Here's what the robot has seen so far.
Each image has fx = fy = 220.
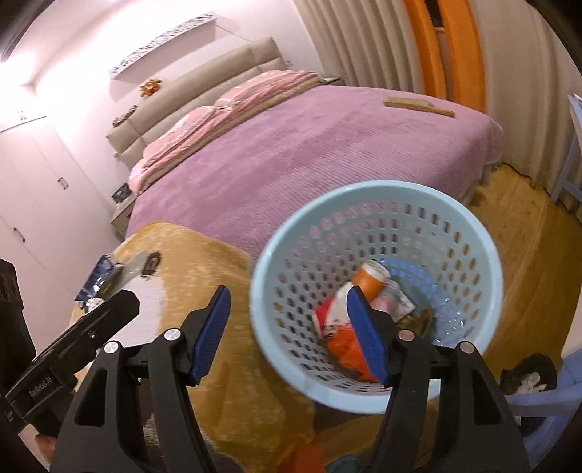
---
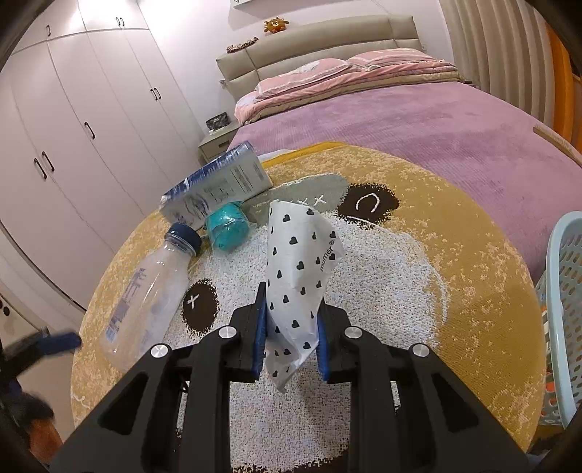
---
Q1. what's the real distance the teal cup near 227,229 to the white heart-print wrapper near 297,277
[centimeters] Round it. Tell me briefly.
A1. 14 centimetres

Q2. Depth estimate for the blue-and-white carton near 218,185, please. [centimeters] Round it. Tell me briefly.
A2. It's roughly 24 centimetres from the lens.

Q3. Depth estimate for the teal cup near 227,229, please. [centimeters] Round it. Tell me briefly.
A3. That's 21 centimetres.

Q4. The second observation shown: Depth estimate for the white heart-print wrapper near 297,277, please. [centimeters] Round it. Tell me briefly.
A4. It's roughly 9 centimetres from the lens.

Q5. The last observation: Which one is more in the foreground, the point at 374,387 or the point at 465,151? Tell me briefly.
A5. That's the point at 374,387.

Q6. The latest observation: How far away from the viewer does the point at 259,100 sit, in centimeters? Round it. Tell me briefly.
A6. Close to 129 centimetres.

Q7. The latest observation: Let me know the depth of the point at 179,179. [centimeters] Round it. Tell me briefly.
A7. 163 centimetres from the camera.

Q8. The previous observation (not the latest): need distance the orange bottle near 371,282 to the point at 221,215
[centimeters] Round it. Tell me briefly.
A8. Looks like 53 centimetres.

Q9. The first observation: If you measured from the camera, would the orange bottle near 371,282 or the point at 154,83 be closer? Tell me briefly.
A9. Looks like the orange bottle near 371,282.

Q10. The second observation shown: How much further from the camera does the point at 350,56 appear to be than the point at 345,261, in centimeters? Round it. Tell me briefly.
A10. That's about 125 centimetres.

